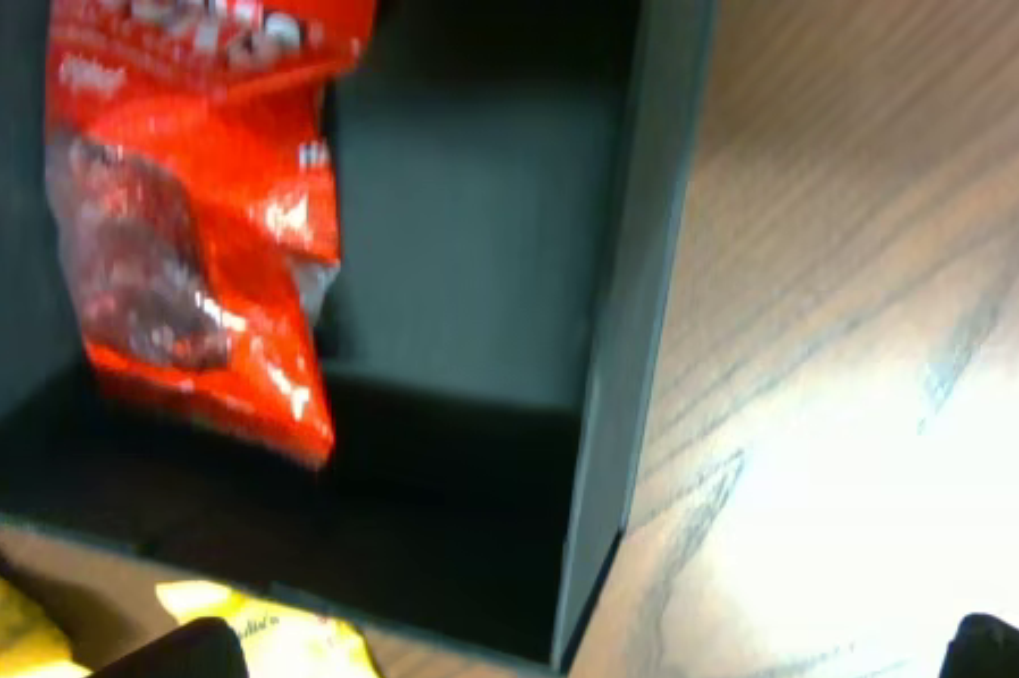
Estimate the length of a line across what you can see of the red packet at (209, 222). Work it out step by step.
Actual span ~ 8.4 cm
Opposite edges: (50, 207), (337, 234)
Span in pixels = sqrt((337 - 50)**2 + (234 - 207)**2) = 288 px
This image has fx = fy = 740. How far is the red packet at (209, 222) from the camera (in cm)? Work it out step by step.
Depth = focal length * actual span / span in pixels = 740 * 8.4 / 288 = 21.6 cm
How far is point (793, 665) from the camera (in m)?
0.24
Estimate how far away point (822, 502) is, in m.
0.23
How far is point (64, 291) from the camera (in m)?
0.23
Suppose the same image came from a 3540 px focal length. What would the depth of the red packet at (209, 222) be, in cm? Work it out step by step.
Depth = focal length * actual span / span in pixels = 3540 * 8.4 / 288 = 103.2 cm
